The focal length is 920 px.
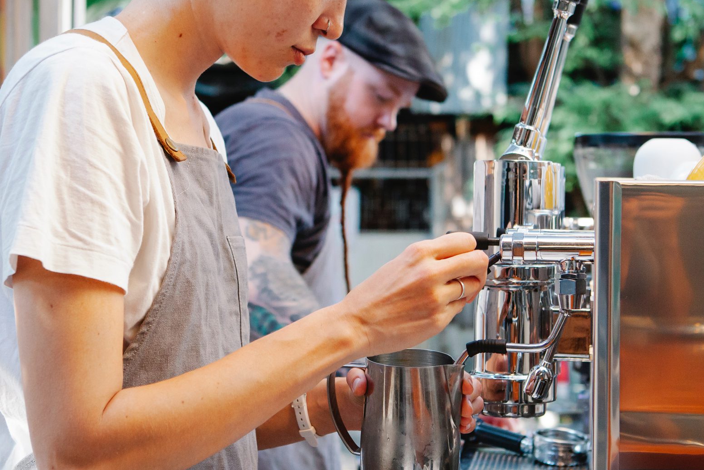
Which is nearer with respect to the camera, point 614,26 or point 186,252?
point 186,252

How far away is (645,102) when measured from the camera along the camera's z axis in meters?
5.53

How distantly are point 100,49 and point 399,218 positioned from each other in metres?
5.74

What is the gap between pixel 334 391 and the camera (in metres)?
1.02

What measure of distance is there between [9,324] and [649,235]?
56 cm

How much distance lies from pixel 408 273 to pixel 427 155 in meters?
5.84

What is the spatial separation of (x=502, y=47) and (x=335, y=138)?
4.46m

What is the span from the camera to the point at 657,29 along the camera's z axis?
18.3 feet

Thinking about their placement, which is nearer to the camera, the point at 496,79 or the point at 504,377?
the point at 504,377

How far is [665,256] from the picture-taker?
80cm

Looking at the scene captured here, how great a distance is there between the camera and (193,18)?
0.88m

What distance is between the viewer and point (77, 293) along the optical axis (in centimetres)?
67

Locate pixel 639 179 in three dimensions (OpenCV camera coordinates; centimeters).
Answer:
(25, -5, 81)

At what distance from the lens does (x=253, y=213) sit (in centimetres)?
159

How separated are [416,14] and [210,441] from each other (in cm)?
558

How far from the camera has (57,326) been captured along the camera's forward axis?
67 cm

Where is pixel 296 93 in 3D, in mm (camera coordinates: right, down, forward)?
(-122, -309, 2015)

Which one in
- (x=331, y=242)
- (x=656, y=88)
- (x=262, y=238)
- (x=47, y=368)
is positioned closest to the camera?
(x=47, y=368)

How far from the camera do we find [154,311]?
80 centimetres

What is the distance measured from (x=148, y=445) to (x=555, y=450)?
71cm

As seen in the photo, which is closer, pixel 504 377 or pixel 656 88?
pixel 504 377

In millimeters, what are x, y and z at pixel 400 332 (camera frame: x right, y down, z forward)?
(42, 85, 802)

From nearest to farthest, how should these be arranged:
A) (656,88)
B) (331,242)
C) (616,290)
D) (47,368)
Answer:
(47,368)
(616,290)
(331,242)
(656,88)
